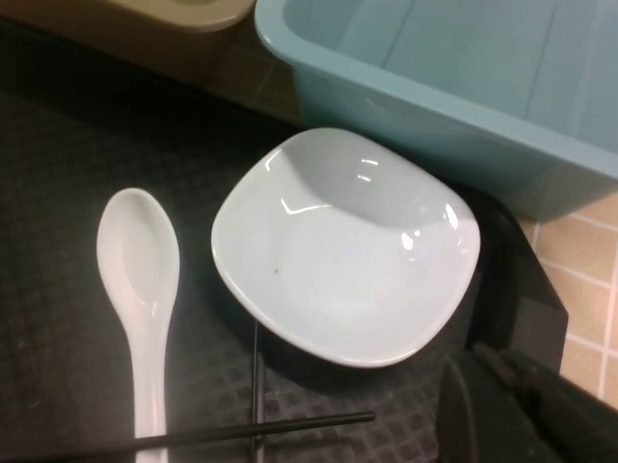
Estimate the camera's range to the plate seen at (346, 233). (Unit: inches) About 13.3 inches from the camera.
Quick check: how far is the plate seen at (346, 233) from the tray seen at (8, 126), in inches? That's roughly 8.6 inches.
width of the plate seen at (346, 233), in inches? About 5.1 inches.
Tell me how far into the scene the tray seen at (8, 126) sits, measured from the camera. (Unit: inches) Somewhere near 14.2 inches.
